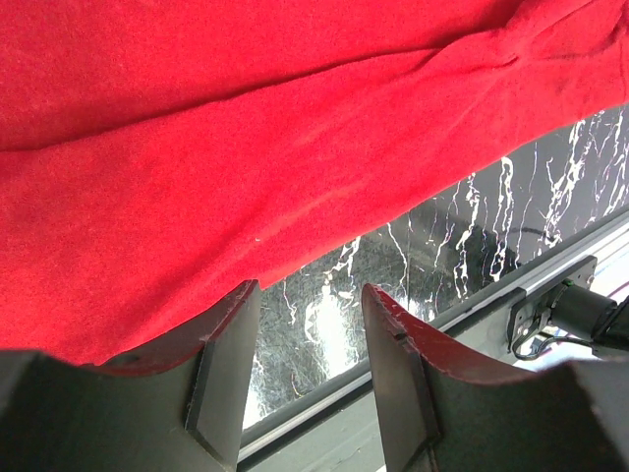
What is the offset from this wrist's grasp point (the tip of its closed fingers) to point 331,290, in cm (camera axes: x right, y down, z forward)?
(1.4, 2.0, 14.5)

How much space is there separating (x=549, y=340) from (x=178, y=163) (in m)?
0.557

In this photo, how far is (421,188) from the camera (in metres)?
0.294

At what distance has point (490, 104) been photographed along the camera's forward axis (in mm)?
311

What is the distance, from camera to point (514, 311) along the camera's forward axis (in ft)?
1.537

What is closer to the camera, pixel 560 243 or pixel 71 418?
pixel 71 418

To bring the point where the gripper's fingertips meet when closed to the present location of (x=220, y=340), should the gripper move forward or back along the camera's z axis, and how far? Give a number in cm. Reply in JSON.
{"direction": "back", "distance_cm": 6.0}

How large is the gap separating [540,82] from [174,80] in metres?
0.310

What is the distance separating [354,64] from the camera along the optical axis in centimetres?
22.9

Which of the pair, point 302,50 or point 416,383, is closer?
point 416,383

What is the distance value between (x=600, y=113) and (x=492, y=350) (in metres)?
0.306

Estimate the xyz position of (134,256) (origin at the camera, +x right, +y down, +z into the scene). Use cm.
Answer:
(-9.6, 0.9, 20.1)

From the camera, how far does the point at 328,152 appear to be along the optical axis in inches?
9.58

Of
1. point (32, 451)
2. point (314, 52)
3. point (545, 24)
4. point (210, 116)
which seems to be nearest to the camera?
point (32, 451)

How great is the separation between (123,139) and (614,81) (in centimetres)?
47.3

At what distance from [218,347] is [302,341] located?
0.215 m

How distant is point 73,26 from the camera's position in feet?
0.519

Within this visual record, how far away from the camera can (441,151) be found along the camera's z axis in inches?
11.64

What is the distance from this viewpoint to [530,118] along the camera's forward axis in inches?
13.50

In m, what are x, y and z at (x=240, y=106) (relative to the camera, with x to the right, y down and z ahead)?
(-0.040, -0.071, 0.204)

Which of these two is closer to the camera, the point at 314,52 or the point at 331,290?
the point at 314,52

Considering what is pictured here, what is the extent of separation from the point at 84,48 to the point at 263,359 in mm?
215

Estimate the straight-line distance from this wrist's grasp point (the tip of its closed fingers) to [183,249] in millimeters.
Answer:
99

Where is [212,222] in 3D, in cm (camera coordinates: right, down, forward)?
(-5.9, -1.0, 21.9)

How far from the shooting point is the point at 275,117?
0.217 m

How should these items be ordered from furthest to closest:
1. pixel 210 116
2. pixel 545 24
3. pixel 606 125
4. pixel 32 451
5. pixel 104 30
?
1. pixel 606 125
2. pixel 545 24
3. pixel 210 116
4. pixel 104 30
5. pixel 32 451

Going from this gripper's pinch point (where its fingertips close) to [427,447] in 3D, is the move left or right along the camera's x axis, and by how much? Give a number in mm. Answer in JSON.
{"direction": "right", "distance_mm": 22}
